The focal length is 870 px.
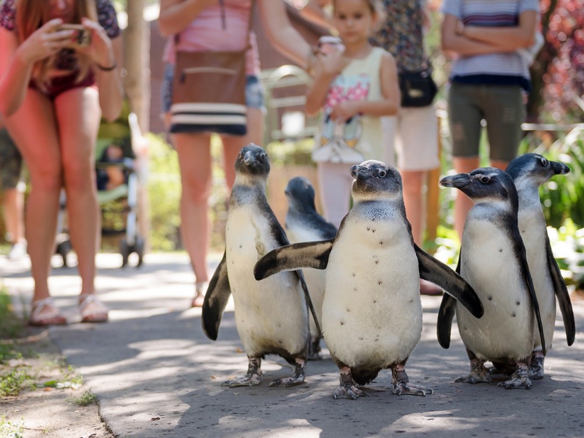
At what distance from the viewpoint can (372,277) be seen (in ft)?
9.21

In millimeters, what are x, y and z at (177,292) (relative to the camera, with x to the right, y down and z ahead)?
(-825, 533, 6293)

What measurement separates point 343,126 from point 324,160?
0.70ft

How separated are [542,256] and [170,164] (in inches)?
529

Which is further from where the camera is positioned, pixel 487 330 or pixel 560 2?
pixel 560 2

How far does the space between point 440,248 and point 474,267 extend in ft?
14.7

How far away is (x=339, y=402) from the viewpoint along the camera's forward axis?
276 centimetres

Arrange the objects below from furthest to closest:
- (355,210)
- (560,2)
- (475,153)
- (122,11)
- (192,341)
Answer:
1. (122,11)
2. (560,2)
3. (475,153)
4. (192,341)
5. (355,210)

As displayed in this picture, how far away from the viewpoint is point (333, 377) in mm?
3278

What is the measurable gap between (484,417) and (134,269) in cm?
641

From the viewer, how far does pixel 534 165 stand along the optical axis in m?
3.25

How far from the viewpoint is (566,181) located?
298 inches

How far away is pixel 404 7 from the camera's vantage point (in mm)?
5434

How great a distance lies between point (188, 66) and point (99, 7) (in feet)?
1.97

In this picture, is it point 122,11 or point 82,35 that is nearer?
point 82,35

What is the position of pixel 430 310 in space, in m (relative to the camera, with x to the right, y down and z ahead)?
(0.79, 0.52, 4.90)

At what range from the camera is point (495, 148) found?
210 inches

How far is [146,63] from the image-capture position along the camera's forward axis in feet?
34.8

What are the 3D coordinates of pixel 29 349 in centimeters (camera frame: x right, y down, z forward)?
(-119, 60, 400)

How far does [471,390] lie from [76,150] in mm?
2684

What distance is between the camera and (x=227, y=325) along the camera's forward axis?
471 centimetres

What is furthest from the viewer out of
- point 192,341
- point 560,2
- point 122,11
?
point 122,11

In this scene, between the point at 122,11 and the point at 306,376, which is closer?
the point at 306,376
